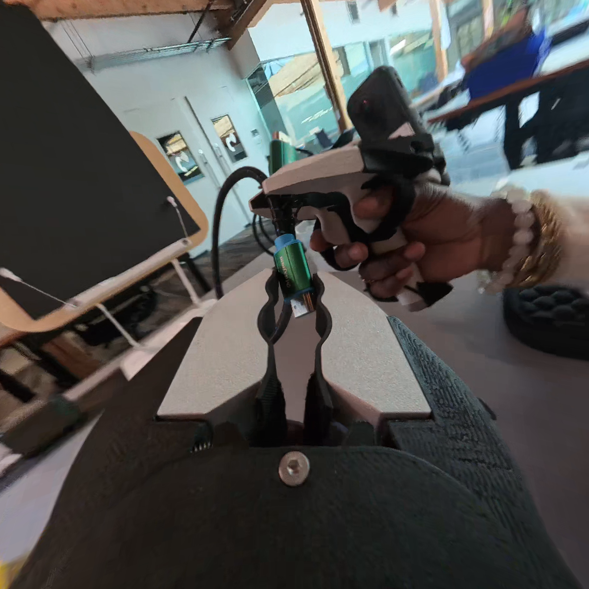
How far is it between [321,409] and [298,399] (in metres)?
0.041

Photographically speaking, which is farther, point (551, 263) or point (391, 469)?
point (551, 263)

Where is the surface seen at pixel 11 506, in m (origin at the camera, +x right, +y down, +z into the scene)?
(-0.340, 0.256, 0.314)

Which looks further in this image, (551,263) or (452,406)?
(551,263)

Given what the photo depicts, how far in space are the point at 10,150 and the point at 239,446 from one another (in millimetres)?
567

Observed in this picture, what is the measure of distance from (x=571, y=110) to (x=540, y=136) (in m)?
0.158

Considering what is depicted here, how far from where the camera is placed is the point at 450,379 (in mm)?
70

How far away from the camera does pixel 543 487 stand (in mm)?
150

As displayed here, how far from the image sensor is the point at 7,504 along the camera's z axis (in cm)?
32.0

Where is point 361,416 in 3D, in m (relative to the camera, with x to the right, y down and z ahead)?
(0.017, 0.031, 0.065)

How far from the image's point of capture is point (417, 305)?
19.7cm

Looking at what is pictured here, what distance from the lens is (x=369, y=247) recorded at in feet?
0.631

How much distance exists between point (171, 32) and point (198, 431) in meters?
6.006

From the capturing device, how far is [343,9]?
4856mm

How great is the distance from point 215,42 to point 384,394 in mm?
6129

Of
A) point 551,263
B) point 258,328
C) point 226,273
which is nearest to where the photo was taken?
point 258,328

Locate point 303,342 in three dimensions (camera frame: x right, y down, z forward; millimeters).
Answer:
(13, 67, 355)

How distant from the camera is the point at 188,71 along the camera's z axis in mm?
4347

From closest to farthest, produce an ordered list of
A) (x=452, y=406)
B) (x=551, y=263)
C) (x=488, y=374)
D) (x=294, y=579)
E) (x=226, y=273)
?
1. (x=294, y=579)
2. (x=452, y=406)
3. (x=551, y=263)
4. (x=488, y=374)
5. (x=226, y=273)

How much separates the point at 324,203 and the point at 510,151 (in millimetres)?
1803

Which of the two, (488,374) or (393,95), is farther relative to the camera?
(488,374)

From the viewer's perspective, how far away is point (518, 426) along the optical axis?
179 mm

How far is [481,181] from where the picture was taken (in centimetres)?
55.7
